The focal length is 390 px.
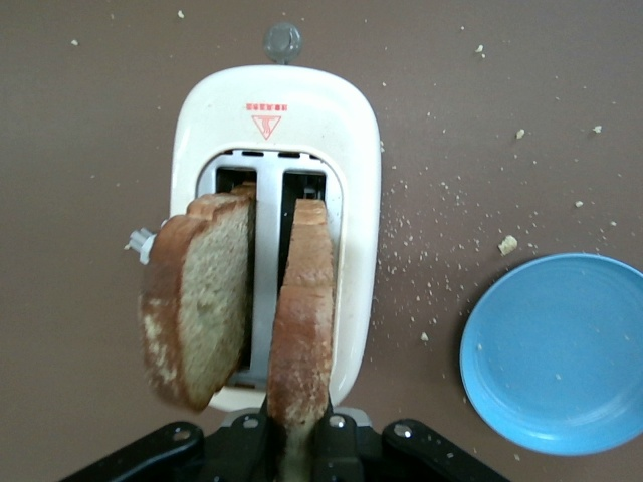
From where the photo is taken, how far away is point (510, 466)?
0.408 metres

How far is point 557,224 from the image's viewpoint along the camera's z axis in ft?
1.215

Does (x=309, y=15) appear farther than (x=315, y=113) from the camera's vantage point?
Yes

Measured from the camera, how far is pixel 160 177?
1.313ft

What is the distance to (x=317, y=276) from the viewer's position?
13.1 centimetres

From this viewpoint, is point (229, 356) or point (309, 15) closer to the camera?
point (229, 356)

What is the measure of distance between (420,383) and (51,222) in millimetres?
431

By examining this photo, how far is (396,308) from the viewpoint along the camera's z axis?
397 millimetres

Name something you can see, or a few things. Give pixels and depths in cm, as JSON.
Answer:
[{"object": "blue plate", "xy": [562, 351], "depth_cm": 38.1}, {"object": "white toaster", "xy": [277, 110], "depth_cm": 22.1}, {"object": "brown toast slice", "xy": [301, 321], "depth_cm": 11.0}]

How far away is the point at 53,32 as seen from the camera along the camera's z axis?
390 millimetres

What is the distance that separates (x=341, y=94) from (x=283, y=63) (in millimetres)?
47

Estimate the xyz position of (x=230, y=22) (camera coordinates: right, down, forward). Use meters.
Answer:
(-0.091, -0.215, 0.373)

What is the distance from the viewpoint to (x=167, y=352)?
172mm

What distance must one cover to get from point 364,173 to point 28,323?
43.9 centimetres

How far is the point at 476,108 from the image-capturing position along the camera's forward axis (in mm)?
363

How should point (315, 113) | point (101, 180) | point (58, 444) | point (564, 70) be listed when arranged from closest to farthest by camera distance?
point (315, 113) < point (564, 70) < point (101, 180) < point (58, 444)

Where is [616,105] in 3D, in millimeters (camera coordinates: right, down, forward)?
(265, -127, 351)

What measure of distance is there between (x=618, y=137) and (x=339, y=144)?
0.296 meters
